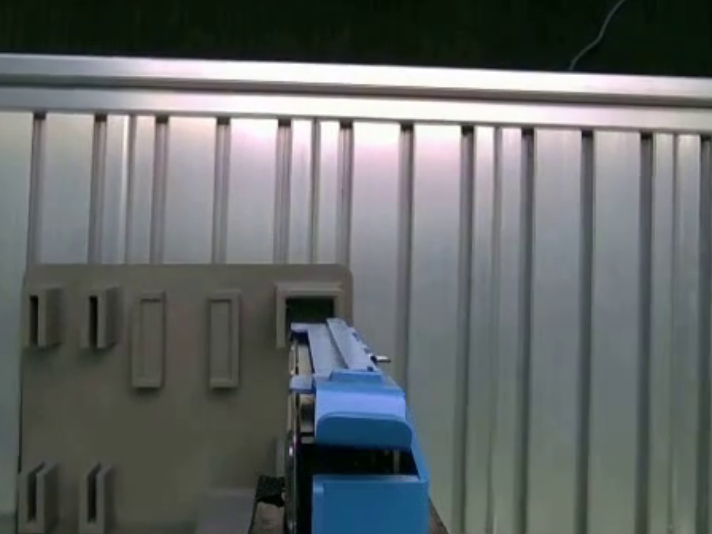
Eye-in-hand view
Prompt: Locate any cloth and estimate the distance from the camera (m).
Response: Not visible.

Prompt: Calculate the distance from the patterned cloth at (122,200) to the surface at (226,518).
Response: Patterned cloth not found.

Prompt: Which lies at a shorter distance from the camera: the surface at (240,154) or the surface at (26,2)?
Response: The surface at (240,154).

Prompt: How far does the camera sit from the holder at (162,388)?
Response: 0.385 m.

